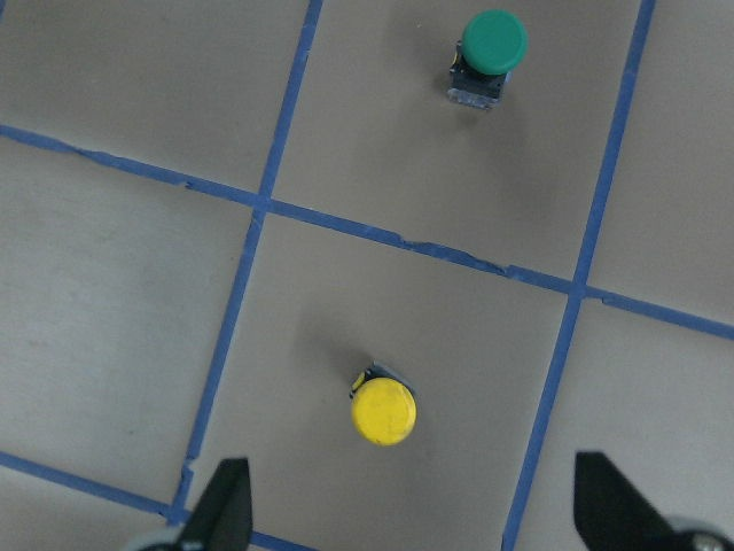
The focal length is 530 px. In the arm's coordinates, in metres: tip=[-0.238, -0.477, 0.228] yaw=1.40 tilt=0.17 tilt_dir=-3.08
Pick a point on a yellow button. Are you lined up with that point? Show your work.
Yellow button: at (383, 406)
Where the gripper would land: (402, 396)
Error right in the image ≈ -0.011 m
Error up in the image ≈ -0.006 m
Image right, in the arm's axes = (cos(yaw), sin(yaw)) = (cos(1.40), sin(1.40)) = (0.170, 0.985)
Image up, in the arm's axes = (-sin(yaw), cos(yaw)) = (-0.985, 0.170)
Move = error right × image right + error up × image up = -0.011 × (0.170, 0.985) + (-0.006) × (-0.985, 0.170) = (0.004, -0.012) m
New position = tip + move = (-0.238, -0.477) + (0.004, -0.012) = (-0.234, -0.489) m
Length of the move = √(0.004² + (-0.012)²) = 0.013 m
Lined up (within 0.02 m)? 0.013 < 0.02, so yes
